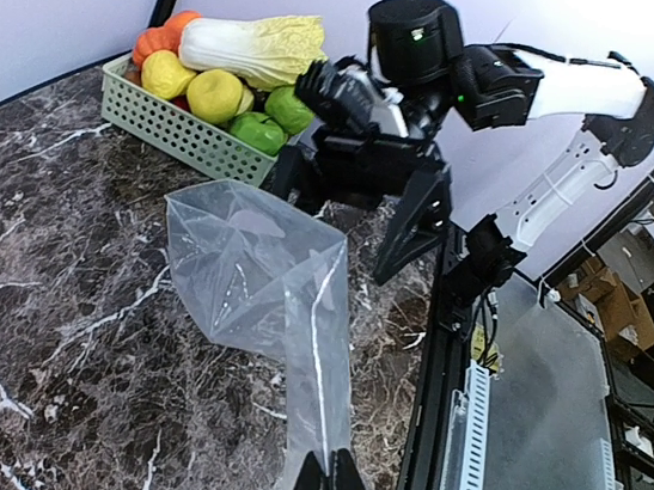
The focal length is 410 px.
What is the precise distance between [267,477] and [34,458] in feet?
0.679

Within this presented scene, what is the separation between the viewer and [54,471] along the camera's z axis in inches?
9.48

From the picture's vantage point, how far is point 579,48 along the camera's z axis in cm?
56.6

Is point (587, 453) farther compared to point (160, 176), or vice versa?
point (587, 453)

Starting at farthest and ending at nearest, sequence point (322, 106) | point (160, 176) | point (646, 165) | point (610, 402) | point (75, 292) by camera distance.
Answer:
1. point (610, 402)
2. point (646, 165)
3. point (160, 176)
4. point (75, 292)
5. point (322, 106)

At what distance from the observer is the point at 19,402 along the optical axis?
0.259 meters

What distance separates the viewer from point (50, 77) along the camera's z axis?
54.9 centimetres

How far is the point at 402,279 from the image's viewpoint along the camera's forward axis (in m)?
0.623

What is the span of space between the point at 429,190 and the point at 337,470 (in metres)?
0.205

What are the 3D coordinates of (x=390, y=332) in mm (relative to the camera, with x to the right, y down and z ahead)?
(84, 116, 532)

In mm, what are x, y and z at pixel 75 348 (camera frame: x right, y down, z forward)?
(-229, 94, 318)

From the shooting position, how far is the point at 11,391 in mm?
260

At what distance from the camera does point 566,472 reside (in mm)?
509

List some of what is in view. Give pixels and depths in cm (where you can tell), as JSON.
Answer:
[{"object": "pale green mesh basket", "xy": [173, 134]}, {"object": "food", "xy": [228, 86], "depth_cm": 48.2}, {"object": "pale leafy cabbage", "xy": [252, 47], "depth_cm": 48.5}]

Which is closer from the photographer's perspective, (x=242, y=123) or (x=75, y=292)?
(x=75, y=292)

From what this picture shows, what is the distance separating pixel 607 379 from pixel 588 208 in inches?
15.78

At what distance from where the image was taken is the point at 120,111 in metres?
0.513

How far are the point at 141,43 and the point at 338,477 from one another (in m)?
0.595
